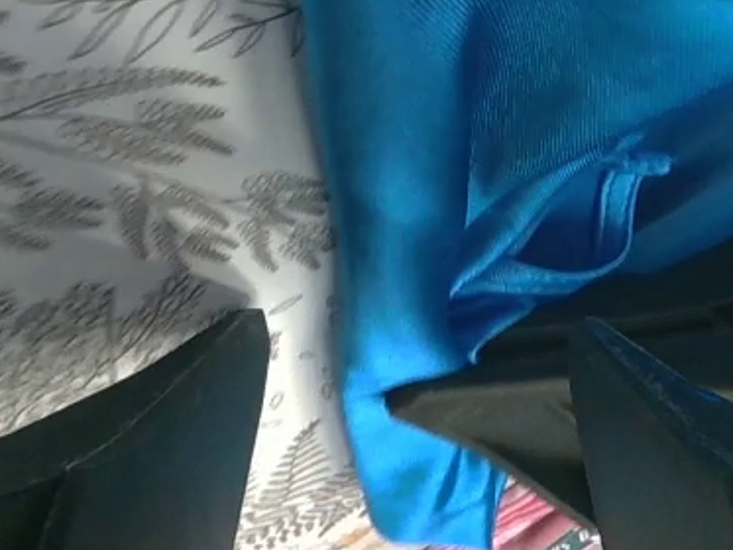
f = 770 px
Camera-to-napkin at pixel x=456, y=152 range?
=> Approx. 125 mm.
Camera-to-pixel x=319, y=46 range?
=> Approx. 105 mm.
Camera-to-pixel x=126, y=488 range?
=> Approx. 84 mm.
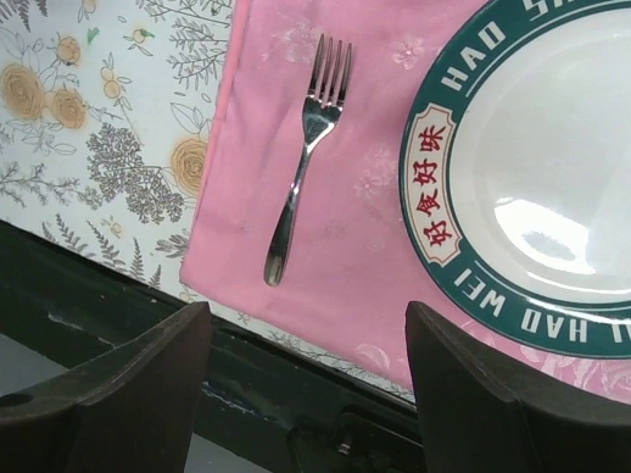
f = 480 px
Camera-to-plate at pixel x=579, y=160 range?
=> Approx. 243 mm.
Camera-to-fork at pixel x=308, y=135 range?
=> Approx. 285 mm.
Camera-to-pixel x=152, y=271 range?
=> Approx. 367 mm.
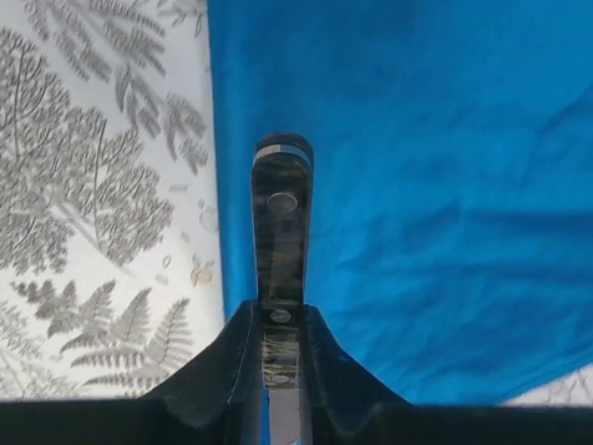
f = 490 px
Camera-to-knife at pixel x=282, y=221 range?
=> Approx. 116 mm.
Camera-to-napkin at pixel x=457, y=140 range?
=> Approx. 198 mm.
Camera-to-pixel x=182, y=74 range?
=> Approx. 183 mm.
